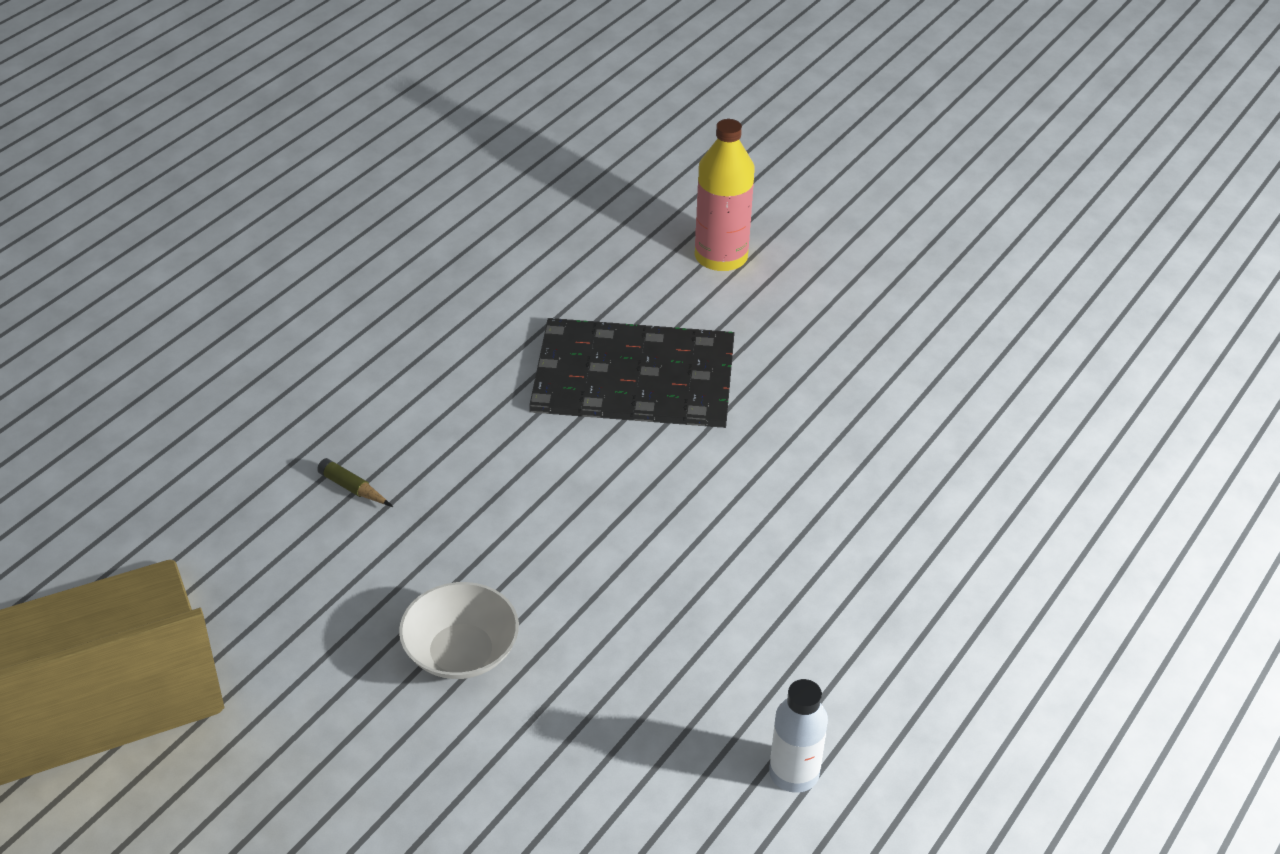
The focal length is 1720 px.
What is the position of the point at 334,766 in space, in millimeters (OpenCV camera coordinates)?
(-286, 318, 1607)

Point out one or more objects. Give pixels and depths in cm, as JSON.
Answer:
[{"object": "bottle", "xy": [798, 738], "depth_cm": 153.6}]

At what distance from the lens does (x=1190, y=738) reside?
1645mm

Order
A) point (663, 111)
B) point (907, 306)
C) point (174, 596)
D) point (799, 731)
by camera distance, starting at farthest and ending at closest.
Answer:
point (663, 111)
point (907, 306)
point (174, 596)
point (799, 731)

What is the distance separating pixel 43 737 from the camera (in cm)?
154.8

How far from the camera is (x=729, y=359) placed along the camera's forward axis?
2007mm

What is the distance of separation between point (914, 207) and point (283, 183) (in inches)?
32.57

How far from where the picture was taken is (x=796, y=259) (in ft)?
7.088

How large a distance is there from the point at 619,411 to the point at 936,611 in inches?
16.88

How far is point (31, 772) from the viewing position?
1.591 meters

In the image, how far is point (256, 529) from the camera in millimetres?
1820

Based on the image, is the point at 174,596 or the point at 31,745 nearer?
the point at 31,745

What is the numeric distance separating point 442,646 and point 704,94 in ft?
3.392

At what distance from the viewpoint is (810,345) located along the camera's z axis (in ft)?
6.705

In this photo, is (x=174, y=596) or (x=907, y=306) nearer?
(x=174, y=596)

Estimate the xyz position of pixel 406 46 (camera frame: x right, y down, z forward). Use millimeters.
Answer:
(-340, -554, 2502)

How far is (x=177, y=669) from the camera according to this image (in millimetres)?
1548

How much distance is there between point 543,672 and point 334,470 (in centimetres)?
34.9
